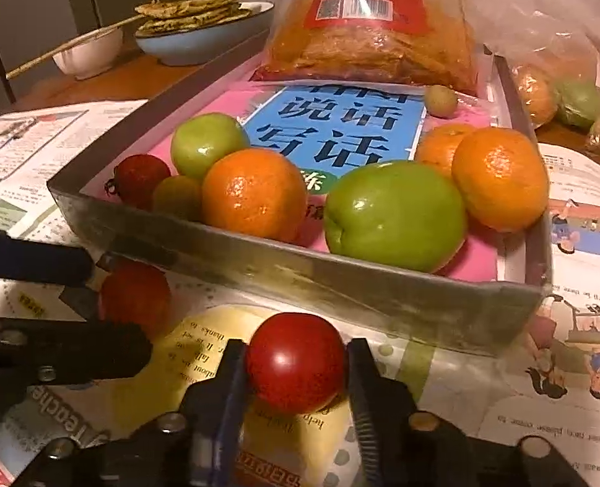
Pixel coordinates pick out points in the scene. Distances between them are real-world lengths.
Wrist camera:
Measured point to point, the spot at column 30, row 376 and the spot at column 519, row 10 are 13 inches apart.
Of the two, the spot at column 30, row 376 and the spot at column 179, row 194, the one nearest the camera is the spot at column 30, row 376.
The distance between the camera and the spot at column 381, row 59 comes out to 10 inches.
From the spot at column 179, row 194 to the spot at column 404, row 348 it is 4 inches.
